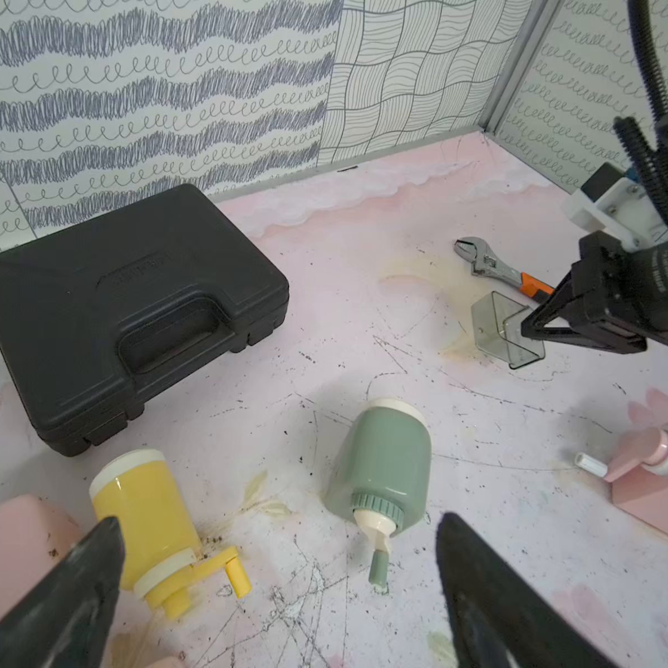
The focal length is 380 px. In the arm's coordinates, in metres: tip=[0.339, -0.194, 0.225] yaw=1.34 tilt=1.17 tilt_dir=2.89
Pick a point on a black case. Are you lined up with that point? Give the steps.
Black case: pixel (118, 302)
Spot straight below the gripper: (262, 613)
Gap right in the picture ≈ -0.130 m
Gap up in the picture ≈ 0.194 m
Picture right, in the arm's axes = (cos(yaw), sin(yaw)) = (cos(1.34), sin(1.34)) = (0.229, 0.973)
Picture up, in the arm's axes = (-sin(yaw), cos(yaw)) = (-0.973, 0.229)
Move = gap right × picture right + gap up × picture up = -0.130 × (0.229, 0.973) + 0.194 × (-0.973, 0.229) = (-0.219, -0.082) m
Goal = tip + move = (0.339, -0.194) + (-0.219, -0.082) = (0.120, -0.276) m
Length of the move = √((-0.219)² + (-0.082)²) = 0.234 m
Lined up (within 0.02 m)? 0.234 ≥ 0.02, so no
